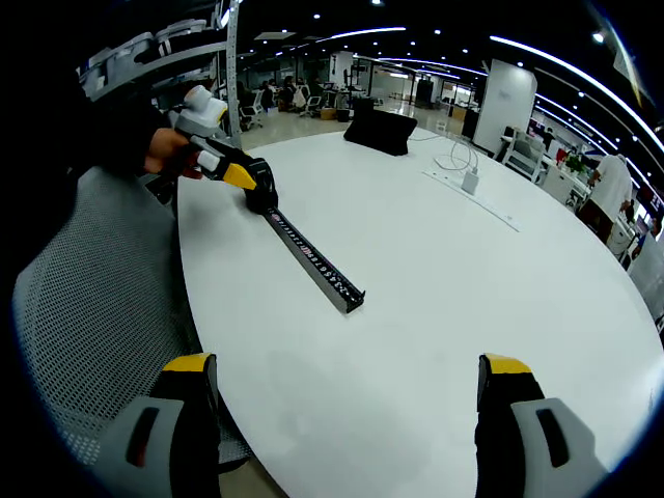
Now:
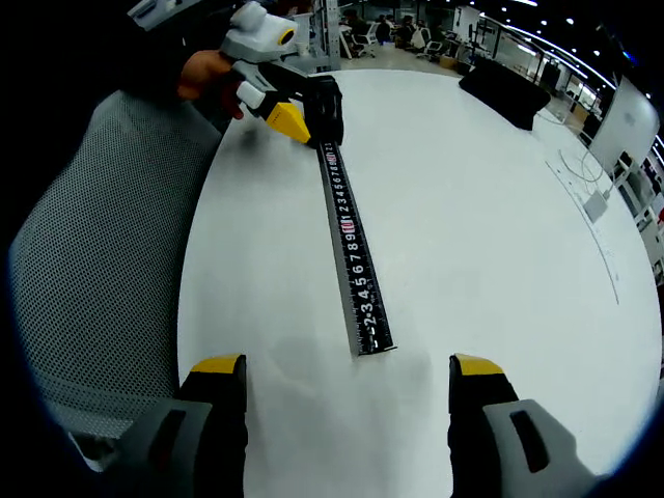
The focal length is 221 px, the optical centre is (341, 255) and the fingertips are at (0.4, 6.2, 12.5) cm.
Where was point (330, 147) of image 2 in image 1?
[272, 210]
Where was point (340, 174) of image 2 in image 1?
[287, 225]
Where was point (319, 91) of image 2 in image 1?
[258, 172]
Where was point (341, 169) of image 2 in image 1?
[286, 222]
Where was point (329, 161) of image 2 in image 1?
[275, 219]
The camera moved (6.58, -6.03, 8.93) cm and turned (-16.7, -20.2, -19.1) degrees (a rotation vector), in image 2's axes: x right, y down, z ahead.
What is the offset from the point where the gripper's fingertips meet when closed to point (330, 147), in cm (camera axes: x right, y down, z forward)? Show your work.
Match in image 1: (272, 210)
Lens distortion: small
Corrected for the turn = (272, 210) rotated by (16.7, 20.2, 19.1) degrees = (379, 131)
Disparity in x = 379 - 330 = 49 px
Pixels from centre = 379 - 341 = 38 px
Depth = (focal length × move right - pixels from centre × move ahead) / disparity = (221 × 6.58 - 38 × 8.93) / 49 = (1454.18 - 339.34) / 49 = 1114.84 / 49 = 22.8 cm
Right of the camera ≈ -1.2 cm
Down from the camera ≈ -12.2 cm
Offset = (right, down, depth) - fingertips = (-1.2, -12.2, 22.8) - (0.4, 6.2, 12.5) = (-1.6, -18.4, 10.3) cm
Between the fingers? no
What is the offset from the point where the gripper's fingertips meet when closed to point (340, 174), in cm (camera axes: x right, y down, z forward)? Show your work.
Match in image 1: (287, 225)
Lens distortion: small
Corrected for the turn = (287, 225) rotated by (16.7, 20.2, 19.1) degrees = (389, 152)
Disparity in x = 389 - 340 = 49 px
Pixels from centre = 389 - 341 = 48 px
Depth = (focal length × move right - pixels from centre × move ahead) / disparity = (221 × 6.58 - 48 × 8.93) / 49 = (1454.18 - 428.64) / 49 = 1025.54 / 49 = 20.9 cm
Right of the camera ≈ 0.0 cm
Down from the camera ≈ -7.9 cm
Offset = (right, down, depth) - fingertips = (0.0, -7.9, 20.9) - (0.4, 6.2, 12.5) = (-0.4, -14.1, 8.4) cm
Between the fingers? no
